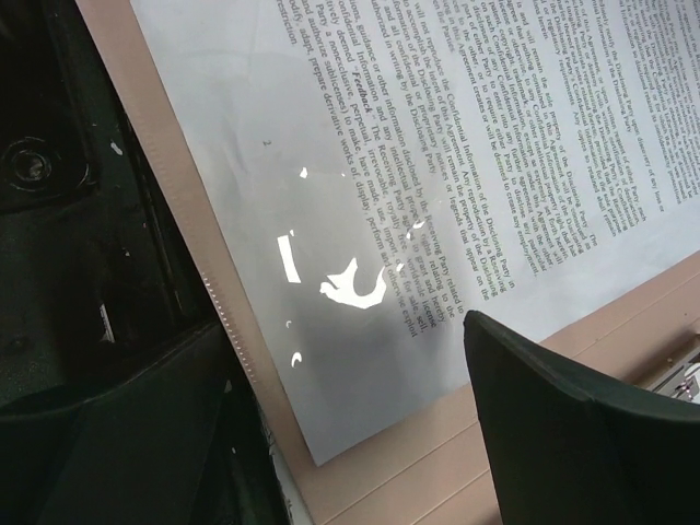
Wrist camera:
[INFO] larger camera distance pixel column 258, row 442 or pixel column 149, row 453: Pixel column 258, row 442
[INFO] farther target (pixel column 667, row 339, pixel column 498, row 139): Pixel column 667, row 339
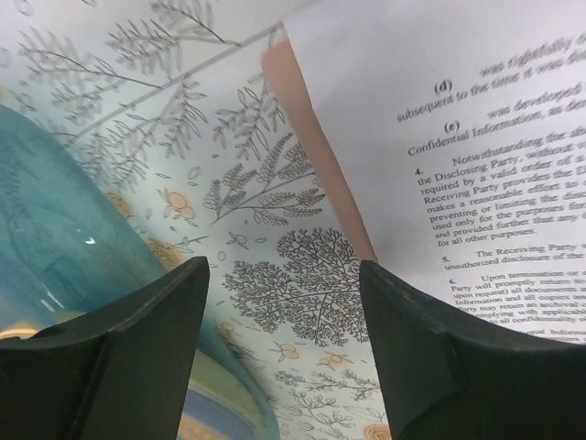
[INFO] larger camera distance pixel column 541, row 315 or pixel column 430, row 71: Pixel column 541, row 315
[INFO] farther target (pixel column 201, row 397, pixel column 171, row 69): Pixel column 201, row 397
